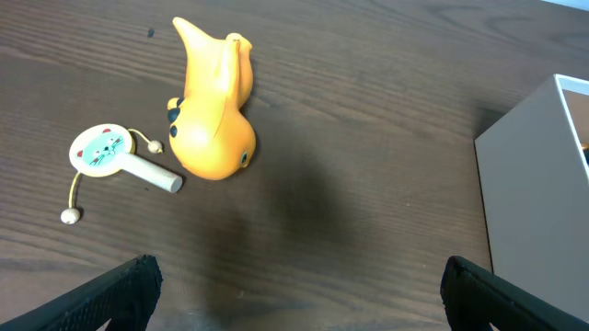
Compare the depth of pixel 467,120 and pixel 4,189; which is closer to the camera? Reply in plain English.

Pixel 4,189 is closest.

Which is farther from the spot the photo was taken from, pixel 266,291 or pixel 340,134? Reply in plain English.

Pixel 340,134 is the farther one.

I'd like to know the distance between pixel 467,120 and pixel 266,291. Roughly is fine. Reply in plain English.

About 0.29 meters apart.

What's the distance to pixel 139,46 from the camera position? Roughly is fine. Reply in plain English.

0.33 meters.

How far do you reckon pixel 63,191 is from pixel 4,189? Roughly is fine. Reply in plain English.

approx 0.04 meters

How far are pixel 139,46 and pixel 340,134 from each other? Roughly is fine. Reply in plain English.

My estimate is 0.24 meters.

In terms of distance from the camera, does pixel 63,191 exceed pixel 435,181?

No

